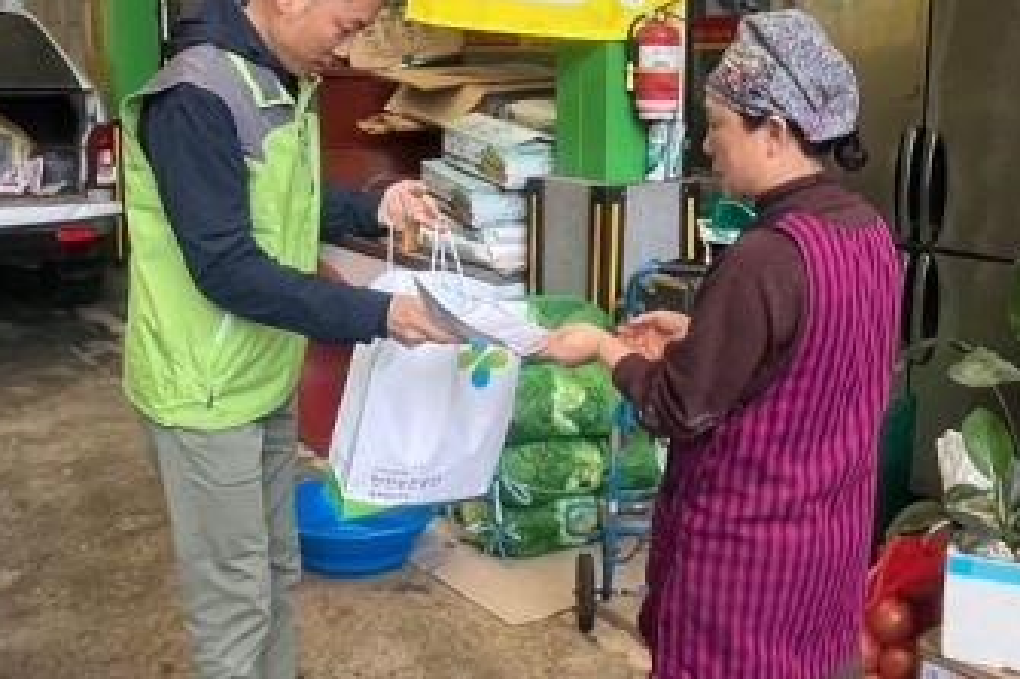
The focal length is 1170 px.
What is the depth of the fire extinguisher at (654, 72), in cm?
409.8
